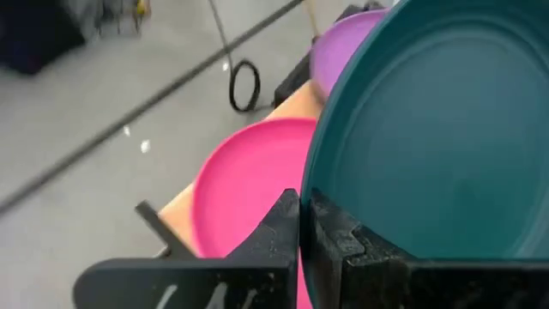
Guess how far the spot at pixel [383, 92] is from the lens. 5.1 inches
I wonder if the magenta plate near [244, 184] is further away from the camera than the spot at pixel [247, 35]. no
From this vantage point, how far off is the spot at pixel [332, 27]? 14.8 inches
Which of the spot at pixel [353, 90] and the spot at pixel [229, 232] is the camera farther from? the spot at pixel [229, 232]
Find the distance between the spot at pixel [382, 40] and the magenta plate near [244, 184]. 8.6 inches
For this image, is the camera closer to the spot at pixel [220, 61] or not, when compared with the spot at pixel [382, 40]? no
